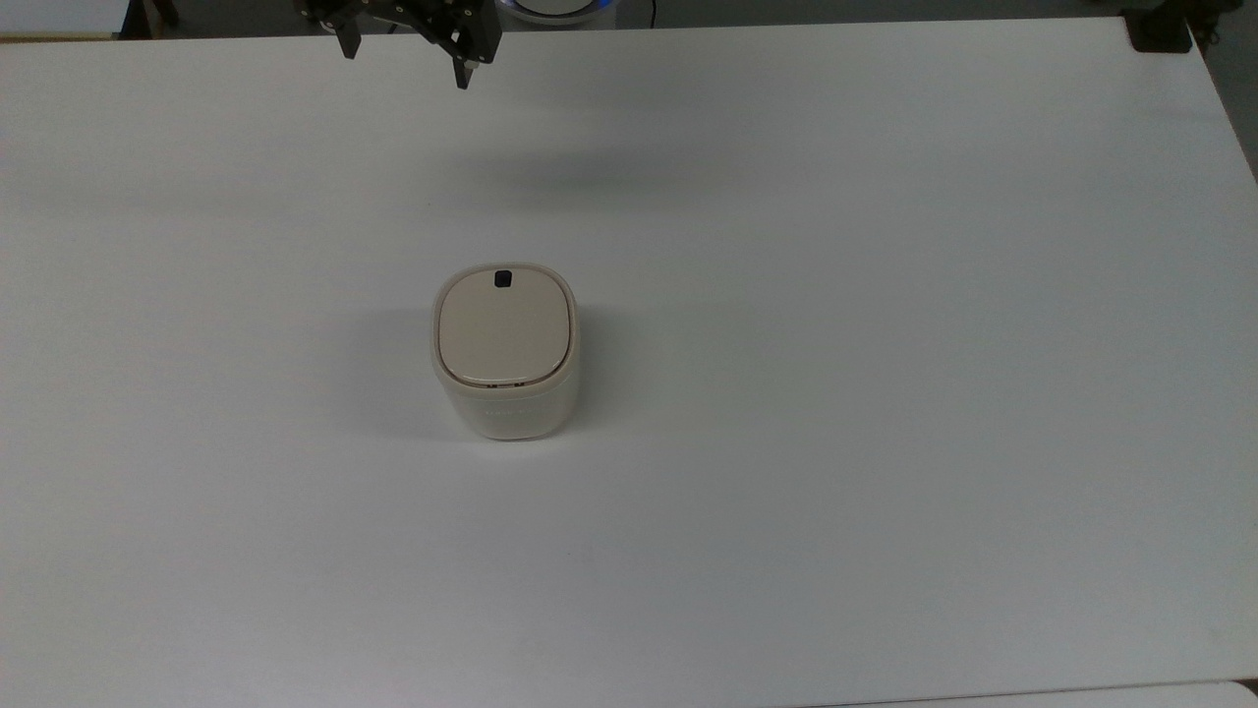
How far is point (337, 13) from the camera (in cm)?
63.6
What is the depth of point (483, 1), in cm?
61.0
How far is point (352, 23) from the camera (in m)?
0.68
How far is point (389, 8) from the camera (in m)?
0.62
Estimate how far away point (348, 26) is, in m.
0.67
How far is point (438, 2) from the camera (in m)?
0.61
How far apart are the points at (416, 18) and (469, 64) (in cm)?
6.2
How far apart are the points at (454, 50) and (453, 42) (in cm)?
0.8
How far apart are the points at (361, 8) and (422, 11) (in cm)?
4.3
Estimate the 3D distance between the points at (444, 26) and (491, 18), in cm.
3.5
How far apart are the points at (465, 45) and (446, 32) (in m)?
0.02
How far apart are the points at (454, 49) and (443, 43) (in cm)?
0.9
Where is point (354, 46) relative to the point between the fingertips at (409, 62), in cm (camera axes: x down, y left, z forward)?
-1.0, 4.2, -0.7
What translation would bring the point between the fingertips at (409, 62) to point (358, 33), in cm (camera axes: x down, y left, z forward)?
-2.1, 3.9, -0.5
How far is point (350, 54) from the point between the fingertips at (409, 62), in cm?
4.5
